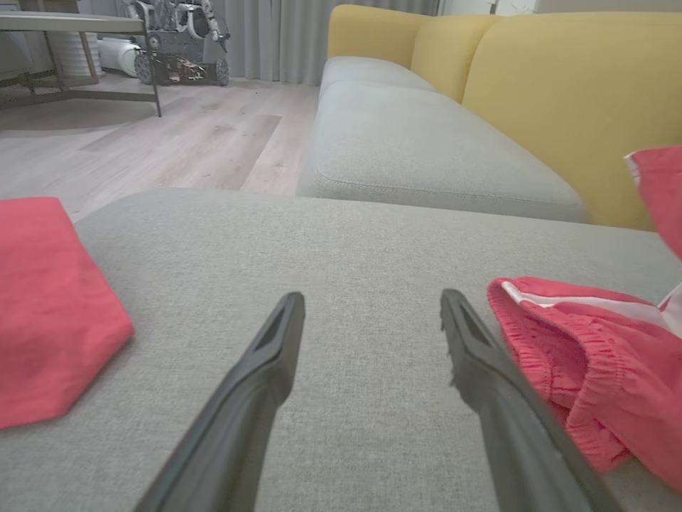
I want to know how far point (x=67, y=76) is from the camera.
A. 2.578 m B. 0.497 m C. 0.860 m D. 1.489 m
A.
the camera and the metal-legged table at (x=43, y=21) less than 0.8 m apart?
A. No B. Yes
A.
